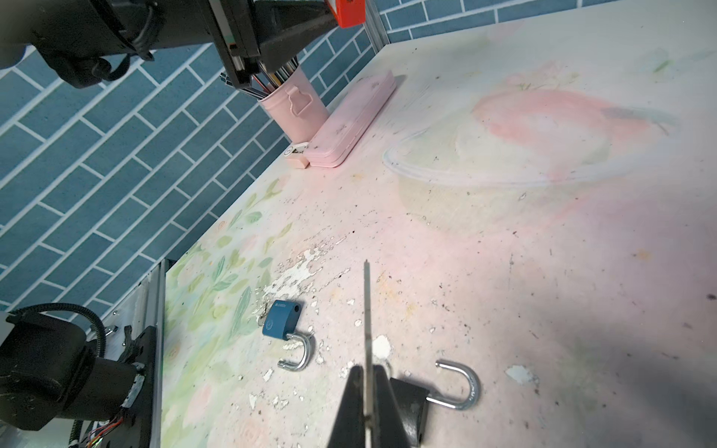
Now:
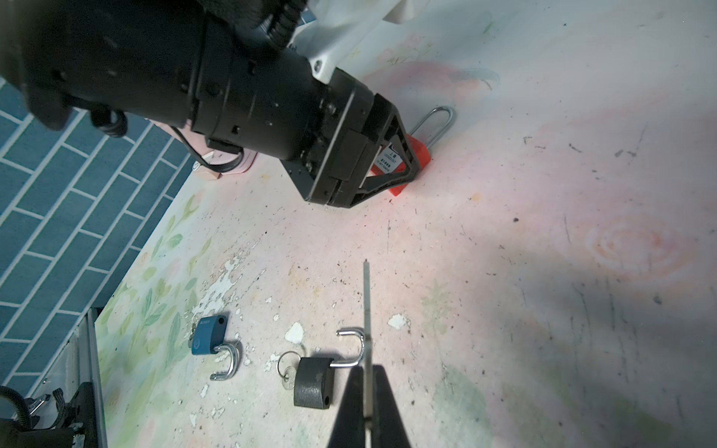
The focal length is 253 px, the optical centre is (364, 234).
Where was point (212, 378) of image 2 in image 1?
[280, 364]
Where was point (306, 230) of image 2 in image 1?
[401, 240]
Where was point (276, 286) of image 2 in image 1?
[361, 290]
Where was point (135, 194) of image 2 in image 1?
[225, 166]
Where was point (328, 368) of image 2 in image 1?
[424, 401]
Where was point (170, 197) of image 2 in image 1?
[253, 176]
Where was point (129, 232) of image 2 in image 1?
[211, 199]
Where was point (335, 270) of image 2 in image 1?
[435, 291]
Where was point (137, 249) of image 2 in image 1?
[214, 216]
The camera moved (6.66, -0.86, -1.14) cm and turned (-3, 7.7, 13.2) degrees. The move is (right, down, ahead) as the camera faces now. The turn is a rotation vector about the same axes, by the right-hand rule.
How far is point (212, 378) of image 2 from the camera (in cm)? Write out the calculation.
Same point in image 1: (280, 364)
Lens distortion: small, but non-square pixels can throw off triangulation
Depth ≈ 25.6 cm
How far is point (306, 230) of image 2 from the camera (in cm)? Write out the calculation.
Same point in image 1: (401, 240)
Lens distortion: small
Corrected for the turn = (401, 240) rotated by (3, -7.7, -13.2) degrees = (366, 222)
Disparity in x = 366 - 306 = 60 px
Pixels from centre = 366 - 364 = 2 px
Depth = (focal length * move right - pixels from centre * move ahead) / disparity = (253 * 6.66 - 2 * (-1.14)) / 60 = (1684.98 - (-2.28)) / 60 = 1687.26 / 60 = 28.1 cm
